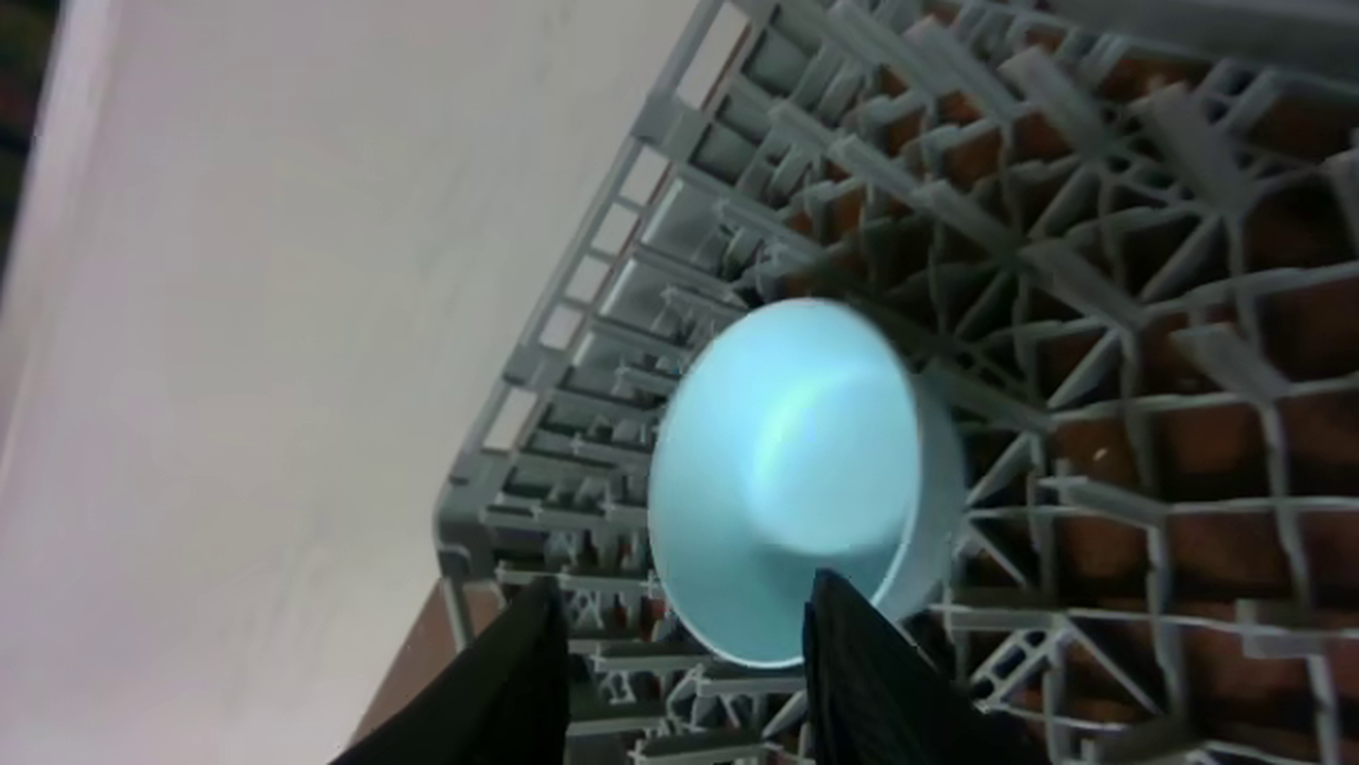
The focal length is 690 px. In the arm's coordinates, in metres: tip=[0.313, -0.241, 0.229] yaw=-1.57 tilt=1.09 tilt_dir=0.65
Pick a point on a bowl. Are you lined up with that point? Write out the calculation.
Bowl: at (797, 479)
Spot straight below the gripper: (1184, 638)
Gap right in the image ≈ -0.096 m
Gap up in the image ≈ 0.059 m
Image right, in the arm's axes = (cos(yaw), sin(yaw)) = (cos(-1.57), sin(-1.57)) = (0.001, -1.000)
Image up, in the arm's axes = (-sin(yaw), cos(yaw)) = (1.000, 0.001)
Move = gap right × image right + gap up × image up = -0.096 × (0.001, -1.000) + 0.059 × (1.000, 0.001) = (0.059, 0.096) m
New position = tip + move = (0.313, -0.241) + (0.059, 0.096) = (0.372, -0.145) m
Length of the move = √(0.059² + 0.096²) = 0.113 m
Lined up (within 0.02 m)? 0.113 ≥ 0.02, so no
